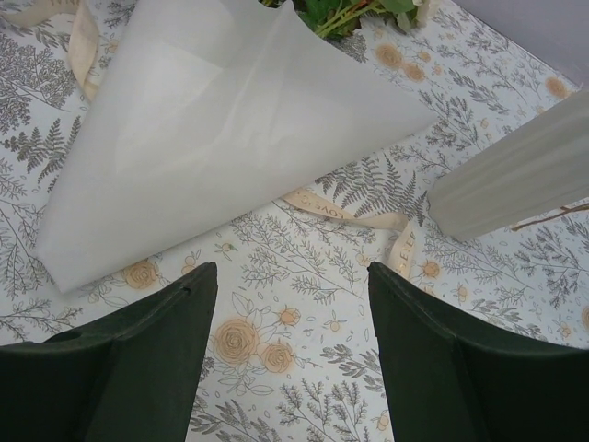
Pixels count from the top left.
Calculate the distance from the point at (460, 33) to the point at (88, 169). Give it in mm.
Estimated: 546 millimetres.

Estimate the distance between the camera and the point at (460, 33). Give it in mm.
It's roughly 540 millimetres from the lens.

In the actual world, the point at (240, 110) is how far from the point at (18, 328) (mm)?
About 257 millimetres, straight-line.

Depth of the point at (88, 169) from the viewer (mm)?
Somewhere near 277 millimetres.

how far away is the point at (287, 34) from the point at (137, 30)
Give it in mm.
137 millimetres or so.

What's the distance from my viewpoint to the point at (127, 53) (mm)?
The point at (127, 53) sits about 306 millimetres away.

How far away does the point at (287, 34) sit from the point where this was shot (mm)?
352 millimetres.

